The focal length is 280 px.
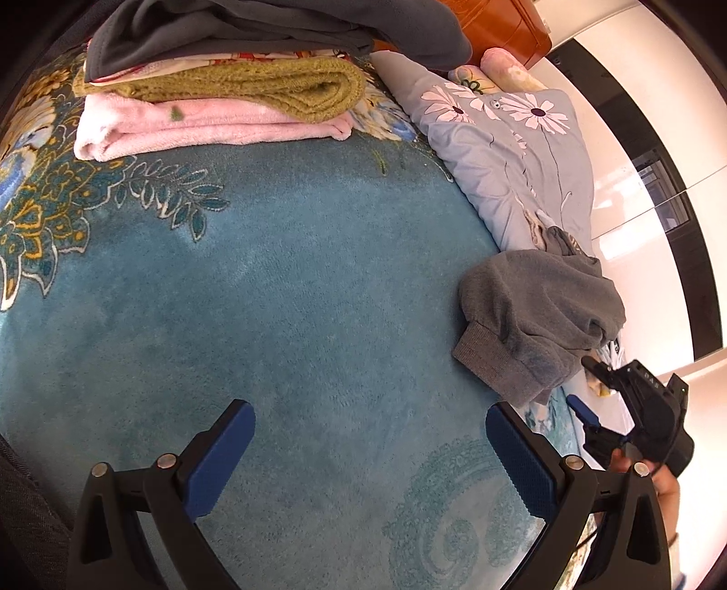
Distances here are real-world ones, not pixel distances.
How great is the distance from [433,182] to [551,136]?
0.633m

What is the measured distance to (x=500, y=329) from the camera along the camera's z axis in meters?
0.260

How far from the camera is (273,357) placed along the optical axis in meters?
0.171

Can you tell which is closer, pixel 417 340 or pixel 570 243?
pixel 417 340

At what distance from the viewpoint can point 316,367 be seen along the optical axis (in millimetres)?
186

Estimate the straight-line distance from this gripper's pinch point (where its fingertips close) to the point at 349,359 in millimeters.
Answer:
74

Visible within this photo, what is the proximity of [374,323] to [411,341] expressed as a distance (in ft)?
0.136

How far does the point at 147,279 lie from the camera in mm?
135

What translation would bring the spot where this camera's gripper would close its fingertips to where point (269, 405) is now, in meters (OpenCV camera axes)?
(-0.061, 0.019, 0.029)

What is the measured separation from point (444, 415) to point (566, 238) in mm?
446

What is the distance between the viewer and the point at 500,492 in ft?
0.810

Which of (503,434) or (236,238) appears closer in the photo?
(503,434)

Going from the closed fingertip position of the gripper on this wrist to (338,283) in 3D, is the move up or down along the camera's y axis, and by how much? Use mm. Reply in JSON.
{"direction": "up", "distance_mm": 63}

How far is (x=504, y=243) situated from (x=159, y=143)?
0.460 metres

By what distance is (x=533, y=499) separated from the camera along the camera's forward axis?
63 mm

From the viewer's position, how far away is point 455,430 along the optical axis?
0.241m

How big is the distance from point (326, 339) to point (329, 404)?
46 mm

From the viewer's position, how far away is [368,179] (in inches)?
11.34

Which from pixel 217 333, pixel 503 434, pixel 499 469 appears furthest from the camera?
pixel 499 469

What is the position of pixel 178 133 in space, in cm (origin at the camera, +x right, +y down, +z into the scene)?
(-15.7, -15.4, 15.2)

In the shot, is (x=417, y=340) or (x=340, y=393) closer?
(x=340, y=393)

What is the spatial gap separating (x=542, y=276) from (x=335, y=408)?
32.8 centimetres

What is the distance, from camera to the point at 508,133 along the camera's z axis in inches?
20.89

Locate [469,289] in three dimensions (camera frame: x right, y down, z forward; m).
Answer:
(0.111, -0.033, 0.291)

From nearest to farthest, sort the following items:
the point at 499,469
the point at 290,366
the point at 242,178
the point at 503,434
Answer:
the point at 503,434, the point at 290,366, the point at 242,178, the point at 499,469

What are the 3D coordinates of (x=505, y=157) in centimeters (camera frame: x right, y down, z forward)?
(28.4, -33.5, 45.4)

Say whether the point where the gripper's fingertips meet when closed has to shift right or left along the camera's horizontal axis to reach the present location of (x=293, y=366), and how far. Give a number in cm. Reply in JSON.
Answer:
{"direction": "left", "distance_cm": 4.9}
